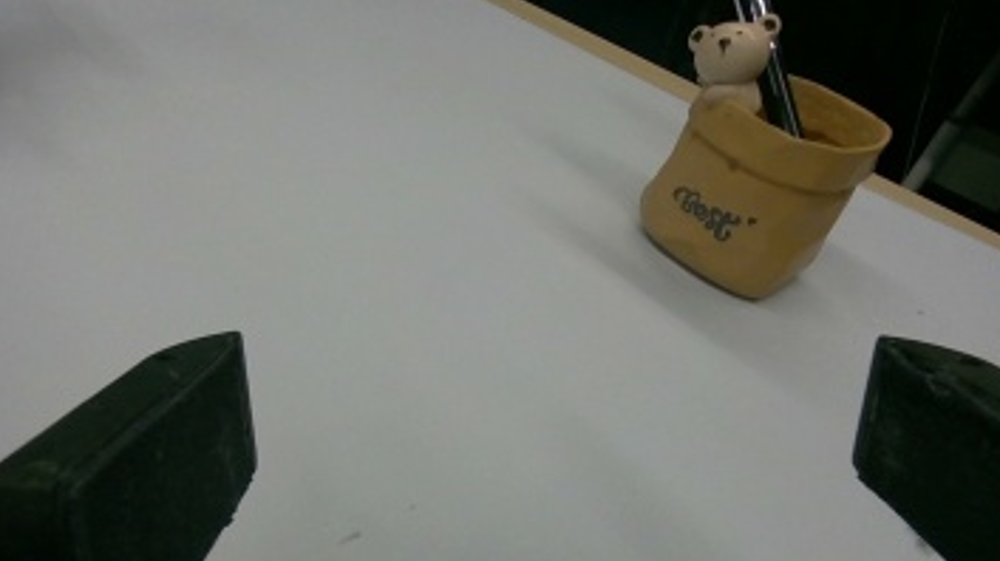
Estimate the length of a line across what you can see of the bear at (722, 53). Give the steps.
Actual size ≈ 3.1 cm
Edge pixels: (690, 46), (767, 64)
Size in pixels = sqrt((767 - 690)^2 + (64 - 46)^2) = 79 px
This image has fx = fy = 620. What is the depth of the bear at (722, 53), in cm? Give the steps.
Distance = focal length * actual size / size in pixels = 620 * 3.1 / 79 = 24.3 cm
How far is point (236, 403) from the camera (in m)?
0.084
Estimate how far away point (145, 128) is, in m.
0.304
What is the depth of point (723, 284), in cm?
27.6
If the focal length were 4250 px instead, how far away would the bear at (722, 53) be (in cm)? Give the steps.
Distance = focal length * actual size / size in pixels = 4250 * 3.1 / 79 = 166.8 cm
